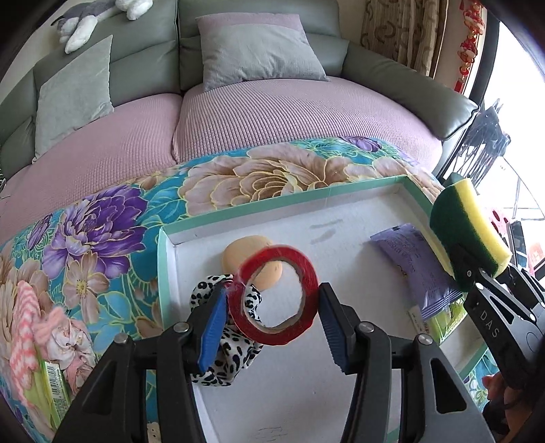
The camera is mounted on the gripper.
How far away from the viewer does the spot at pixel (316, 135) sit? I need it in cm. About 35.1 centimeters
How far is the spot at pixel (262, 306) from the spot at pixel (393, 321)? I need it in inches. About 4.7 inches
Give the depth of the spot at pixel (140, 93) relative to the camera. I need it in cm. About 51.9 centimeters
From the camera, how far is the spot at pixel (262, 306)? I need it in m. About 0.163 meters
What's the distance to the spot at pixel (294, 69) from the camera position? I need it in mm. About 504 millimeters
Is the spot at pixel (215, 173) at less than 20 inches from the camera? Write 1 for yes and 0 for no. 1
